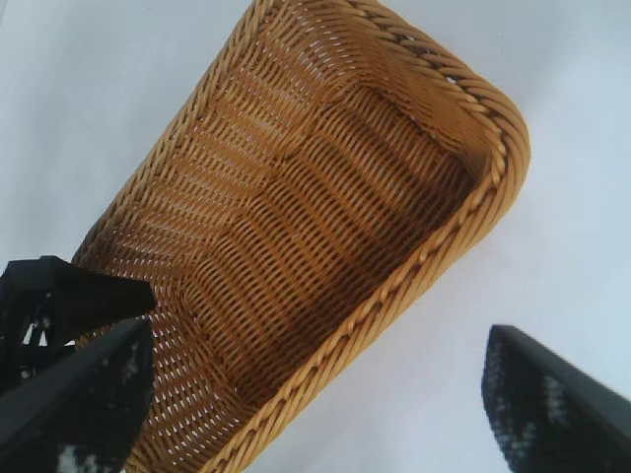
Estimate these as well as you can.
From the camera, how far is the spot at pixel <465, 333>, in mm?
286mm

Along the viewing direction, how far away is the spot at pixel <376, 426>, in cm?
30.4cm

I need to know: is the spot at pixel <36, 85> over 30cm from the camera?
yes

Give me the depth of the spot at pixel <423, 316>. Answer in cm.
30.0cm

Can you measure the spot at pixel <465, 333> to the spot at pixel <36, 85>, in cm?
51.2cm

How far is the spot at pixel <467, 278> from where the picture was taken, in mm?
291mm

